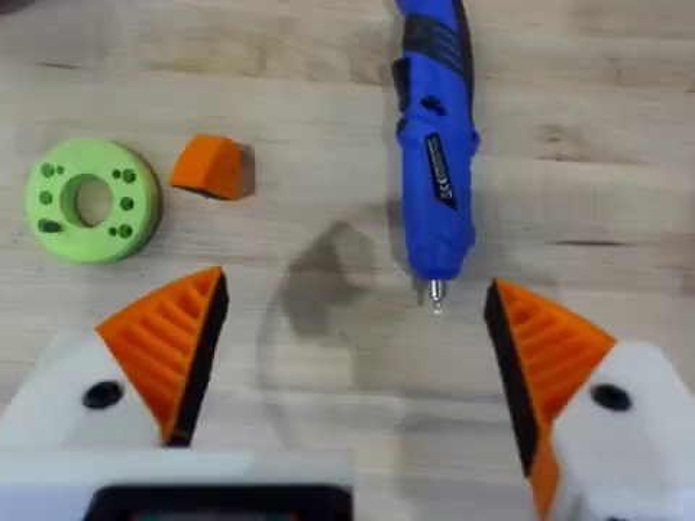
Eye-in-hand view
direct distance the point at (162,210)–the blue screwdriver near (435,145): 20.1cm
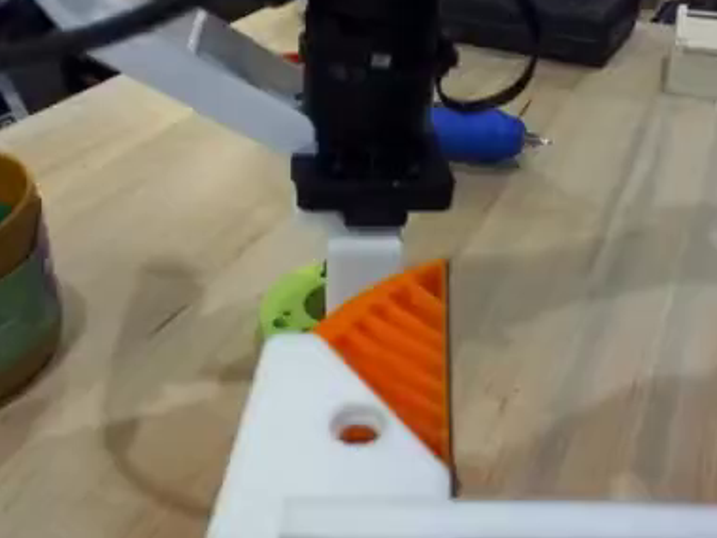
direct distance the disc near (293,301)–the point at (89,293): 14.2cm
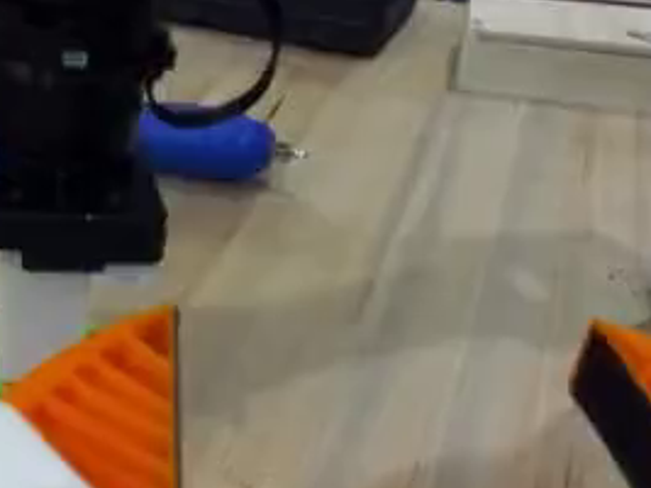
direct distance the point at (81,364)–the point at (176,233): 37.5cm
